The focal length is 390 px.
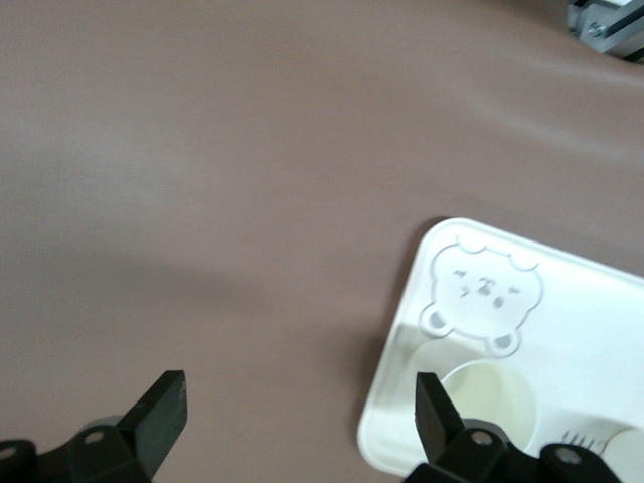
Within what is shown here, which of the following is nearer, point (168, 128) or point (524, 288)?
point (168, 128)

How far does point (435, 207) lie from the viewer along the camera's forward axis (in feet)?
1.07

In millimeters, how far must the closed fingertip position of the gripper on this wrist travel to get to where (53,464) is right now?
87

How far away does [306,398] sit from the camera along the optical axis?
326 mm

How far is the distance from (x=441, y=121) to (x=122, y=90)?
25.7cm

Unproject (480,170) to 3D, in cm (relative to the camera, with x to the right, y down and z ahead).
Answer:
(13.1, -6.3, 32.7)

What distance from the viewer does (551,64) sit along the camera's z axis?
1.074ft

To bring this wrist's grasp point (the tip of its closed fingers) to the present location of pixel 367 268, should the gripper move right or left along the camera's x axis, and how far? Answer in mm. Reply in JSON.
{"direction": "right", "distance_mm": 46}

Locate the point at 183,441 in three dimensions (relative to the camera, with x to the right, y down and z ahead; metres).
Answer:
(-0.117, 0.162, 0.321)

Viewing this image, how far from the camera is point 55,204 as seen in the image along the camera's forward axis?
305 mm

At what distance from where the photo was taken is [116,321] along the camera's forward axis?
1.027 feet

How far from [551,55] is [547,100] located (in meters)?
0.04

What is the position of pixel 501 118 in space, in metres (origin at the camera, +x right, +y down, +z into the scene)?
(0.148, -0.107, 0.326)

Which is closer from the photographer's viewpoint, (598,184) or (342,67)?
(342,67)

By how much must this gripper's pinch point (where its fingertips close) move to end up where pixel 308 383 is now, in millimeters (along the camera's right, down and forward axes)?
(-4, 53, 161)

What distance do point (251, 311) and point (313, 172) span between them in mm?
124

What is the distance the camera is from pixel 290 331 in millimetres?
323

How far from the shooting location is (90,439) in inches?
4.13

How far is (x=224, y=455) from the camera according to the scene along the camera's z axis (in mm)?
324

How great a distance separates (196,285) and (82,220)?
0.10 meters

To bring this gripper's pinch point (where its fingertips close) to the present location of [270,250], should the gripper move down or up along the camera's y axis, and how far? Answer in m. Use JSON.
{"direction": "up", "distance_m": 0.059}

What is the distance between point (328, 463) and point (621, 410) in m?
0.27

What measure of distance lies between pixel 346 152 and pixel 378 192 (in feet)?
0.14

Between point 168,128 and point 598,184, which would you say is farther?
point 598,184

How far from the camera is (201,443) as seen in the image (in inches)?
12.68
